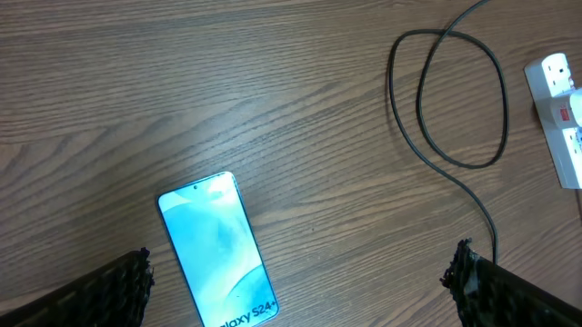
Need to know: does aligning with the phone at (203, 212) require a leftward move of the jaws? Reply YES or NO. YES
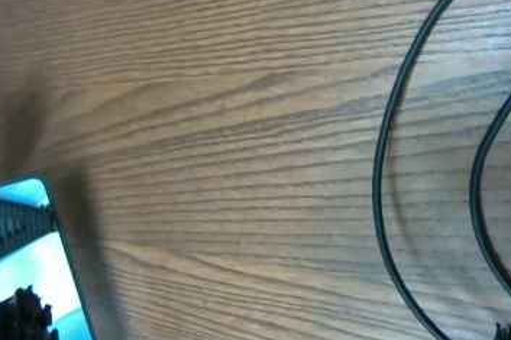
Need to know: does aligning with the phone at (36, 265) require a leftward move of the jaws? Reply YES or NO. YES
